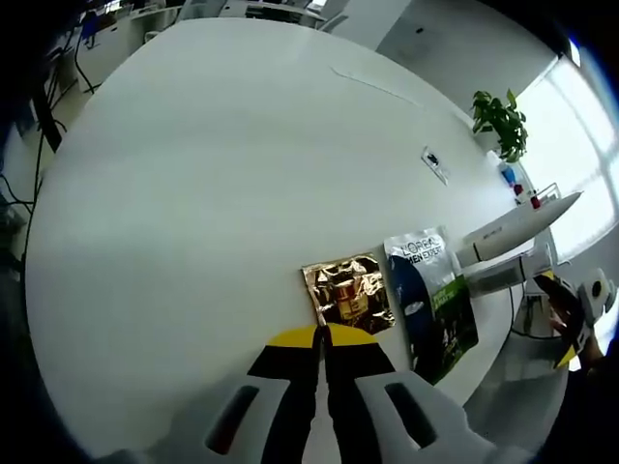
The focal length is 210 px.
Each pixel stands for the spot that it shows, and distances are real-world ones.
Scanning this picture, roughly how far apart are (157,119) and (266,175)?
0.466ft

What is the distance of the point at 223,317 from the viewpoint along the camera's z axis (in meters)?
0.107

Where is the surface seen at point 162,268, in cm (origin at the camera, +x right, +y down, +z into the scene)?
(-9.6, 2.3, 10.3)

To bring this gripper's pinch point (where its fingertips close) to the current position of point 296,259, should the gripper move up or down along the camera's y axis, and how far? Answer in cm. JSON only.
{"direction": "up", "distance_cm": 3.1}

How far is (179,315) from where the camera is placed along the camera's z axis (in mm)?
96

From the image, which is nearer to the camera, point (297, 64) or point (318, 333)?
point (318, 333)

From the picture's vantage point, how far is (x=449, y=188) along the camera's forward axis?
0.272 m

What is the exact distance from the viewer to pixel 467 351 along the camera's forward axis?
0.162 metres

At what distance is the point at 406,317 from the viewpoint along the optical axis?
145mm

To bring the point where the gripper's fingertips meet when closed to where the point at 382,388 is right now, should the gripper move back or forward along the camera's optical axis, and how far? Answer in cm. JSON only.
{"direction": "back", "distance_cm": 7.3}

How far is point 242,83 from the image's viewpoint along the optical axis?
20.1 centimetres

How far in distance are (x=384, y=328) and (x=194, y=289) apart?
0.448 feet

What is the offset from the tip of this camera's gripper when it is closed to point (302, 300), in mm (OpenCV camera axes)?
(-5, -6, 4)

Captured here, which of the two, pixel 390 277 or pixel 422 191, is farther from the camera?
pixel 422 191

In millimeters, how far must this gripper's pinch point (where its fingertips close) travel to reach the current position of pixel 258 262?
45

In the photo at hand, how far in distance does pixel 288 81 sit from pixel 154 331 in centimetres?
32.1

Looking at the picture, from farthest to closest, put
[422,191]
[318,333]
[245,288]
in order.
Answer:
[422,191] > [245,288] > [318,333]

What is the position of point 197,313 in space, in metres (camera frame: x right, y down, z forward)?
(-0.070, 0.049, 0.102)

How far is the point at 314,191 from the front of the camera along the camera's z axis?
16.7 cm

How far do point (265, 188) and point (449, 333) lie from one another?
0.224 metres

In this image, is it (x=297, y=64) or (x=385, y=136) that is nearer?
(x=385, y=136)

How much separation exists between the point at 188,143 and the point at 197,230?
0.281 feet

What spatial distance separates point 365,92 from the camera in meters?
0.312

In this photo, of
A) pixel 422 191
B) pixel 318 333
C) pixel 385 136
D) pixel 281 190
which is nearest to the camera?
pixel 318 333

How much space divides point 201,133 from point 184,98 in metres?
0.079

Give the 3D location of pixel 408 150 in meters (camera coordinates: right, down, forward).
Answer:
(0.142, -0.121, 0.265)

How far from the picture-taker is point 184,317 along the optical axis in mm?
97
